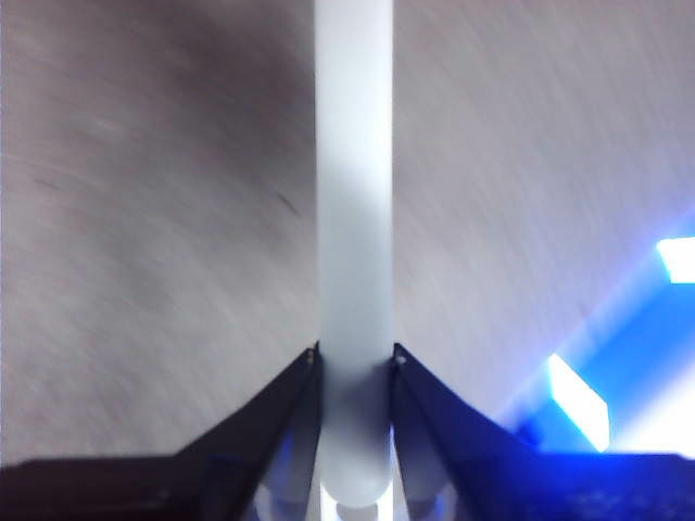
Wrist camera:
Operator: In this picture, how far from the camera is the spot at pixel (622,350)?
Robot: The estimated depth of the spot at pixel (622,350) from the camera is 24.8 centimetres.
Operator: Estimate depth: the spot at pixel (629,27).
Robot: The depth of the spot at pixel (629,27) is 23.2 centimetres.
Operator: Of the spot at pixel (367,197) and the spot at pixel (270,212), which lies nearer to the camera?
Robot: Of the spot at pixel (367,197) and the spot at pixel (270,212), the one in front from the camera's view is the spot at pixel (367,197).
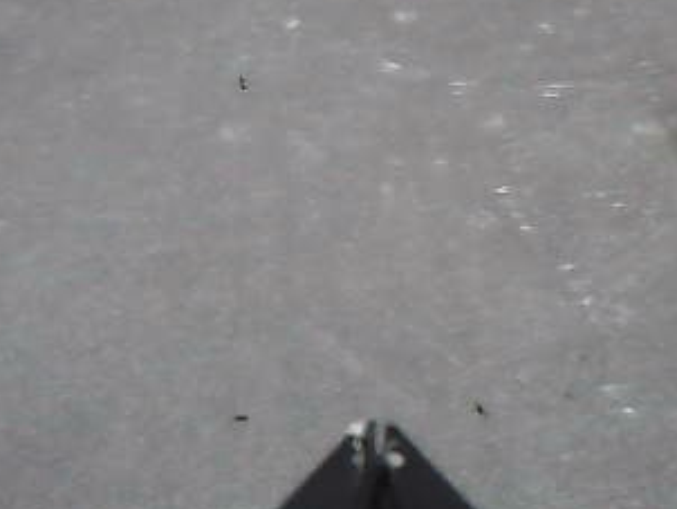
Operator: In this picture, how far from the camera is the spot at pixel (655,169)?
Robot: The estimated depth of the spot at pixel (655,169) from the camera is 42.4 centimetres.
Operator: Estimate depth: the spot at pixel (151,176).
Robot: The depth of the spot at pixel (151,176) is 43.0 centimetres.
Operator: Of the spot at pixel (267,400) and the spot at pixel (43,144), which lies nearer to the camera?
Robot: Of the spot at pixel (267,400) and the spot at pixel (43,144), the one in front from the camera's view is the spot at pixel (267,400).
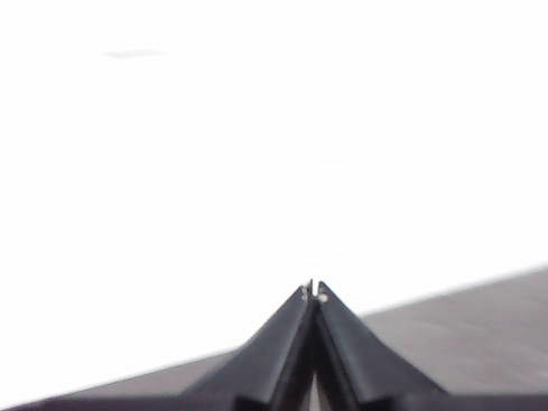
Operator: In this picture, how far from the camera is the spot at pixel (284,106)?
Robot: The estimated depth of the spot at pixel (284,106) from the camera is 76.2 centimetres.
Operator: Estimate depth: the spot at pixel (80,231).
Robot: The depth of the spot at pixel (80,231) is 73.6 centimetres.
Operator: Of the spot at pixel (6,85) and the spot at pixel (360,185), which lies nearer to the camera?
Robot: Of the spot at pixel (6,85) and the spot at pixel (360,185), the one in front from the camera's view is the spot at pixel (6,85).
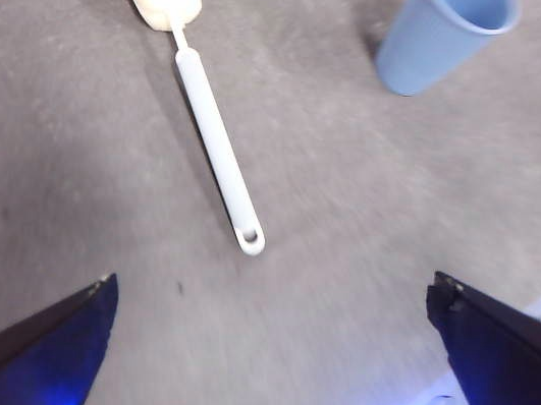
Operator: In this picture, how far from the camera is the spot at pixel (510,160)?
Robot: The estimated depth of the spot at pixel (510,160) from the camera is 44.5 centimetres.
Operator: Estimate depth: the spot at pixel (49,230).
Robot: The depth of the spot at pixel (49,230) is 31.2 centimetres.
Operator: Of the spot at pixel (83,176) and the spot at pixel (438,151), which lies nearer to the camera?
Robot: Of the spot at pixel (83,176) and the spot at pixel (438,151), the one in front from the camera's view is the spot at pixel (83,176).
